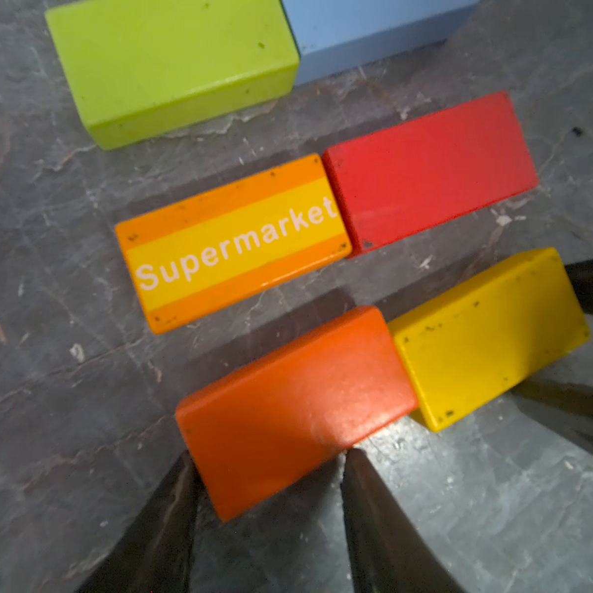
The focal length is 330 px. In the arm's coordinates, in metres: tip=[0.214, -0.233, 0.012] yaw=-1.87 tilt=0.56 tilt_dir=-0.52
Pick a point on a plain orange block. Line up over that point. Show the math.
Plain orange block: at (296, 410)
Spot straight below the gripper: (267, 474)
Offset right in the image: about 0.006 m
Offset up in the image: about 0.020 m
Image right, in the arm's axes = (cos(yaw), sin(yaw)) = (cos(-1.87), sin(-1.87)) = (-0.295, -0.956)
Image up, in the arm's axes = (-sin(yaw), cos(yaw)) = (0.956, -0.295)
Move = offset right * image right + offset up * image up = 0.006 * (-0.295, -0.956) + 0.020 * (0.956, -0.295) = (0.017, -0.012) m
New position = tip + move = (0.214, -0.233) + (0.017, -0.012) = (0.231, -0.245) m
Length of the move = sqrt(0.017^2 + (-0.012)^2) = 0.021 m
Lined up before moving (within 0.02 m)? 0.021 >= 0.02, so no
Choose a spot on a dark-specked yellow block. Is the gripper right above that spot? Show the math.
Dark-specked yellow block: at (492, 334)
Spot straight below the gripper: (267, 474)
Offset right in the image: about 0.065 m
Offset up in the image: about 0.038 m
Image right, in the arm's axes = (cos(yaw), sin(yaw)) = (cos(-1.87), sin(-1.87)) = (-0.295, -0.956)
Image up, in the arm's axes = (-sin(yaw), cos(yaw)) = (0.956, -0.295)
Move = offset right * image right + offset up * image up = 0.065 * (-0.295, -0.956) + 0.038 * (0.956, -0.295) = (0.017, -0.073) m
New position = tip + move = (0.214, -0.233) + (0.017, -0.073) = (0.231, -0.306) m
Length of the move = sqrt(0.017^2 + (-0.073)^2) = 0.075 m
Lined up (within 0.02 m)? 0.075 >= 0.02, so no
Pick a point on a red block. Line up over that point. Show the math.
Red block: at (430, 168)
Spot straight below the gripper: (267, 474)
Offset right in the image: about 0.046 m
Offset up in the image: about 0.082 m
Image right, in the arm's axes = (cos(yaw), sin(yaw)) = (cos(-1.87), sin(-1.87)) = (-0.295, -0.956)
Image up, in the arm's axes = (-sin(yaw), cos(yaw)) = (0.956, -0.295)
Move = offset right * image right + offset up * image up = 0.046 * (-0.295, -0.956) + 0.082 * (0.956, -0.295) = (0.065, -0.068) m
New position = tip + move = (0.214, -0.233) + (0.065, -0.068) = (0.279, -0.301) m
Length of the move = sqrt(0.065^2 + (-0.068)^2) = 0.094 m
Lined up before moving (within 0.02 m)? 0.094 >= 0.02, so no
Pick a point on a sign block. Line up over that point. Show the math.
Sign block: at (230, 246)
Spot straight below the gripper: (267, 474)
Offset right in the image: about -0.011 m
Offset up in the image: about 0.060 m
Image right, in the arm's axes = (cos(yaw), sin(yaw)) = (cos(-1.87), sin(-1.87)) = (-0.295, -0.956)
Image up, in the arm's axes = (-sin(yaw), cos(yaw)) = (0.956, -0.295)
Move = offset right * image right + offset up * image up = -0.011 * (-0.295, -0.956) + 0.060 * (0.956, -0.295) = (0.061, -0.007) m
New position = tip + move = (0.214, -0.233) + (0.061, -0.007) = (0.275, -0.240) m
Length of the move = sqrt(0.061^2 + (-0.007)^2) = 0.061 m
Lined up before moving (within 0.02 m)? 0.061 >= 0.02, so no
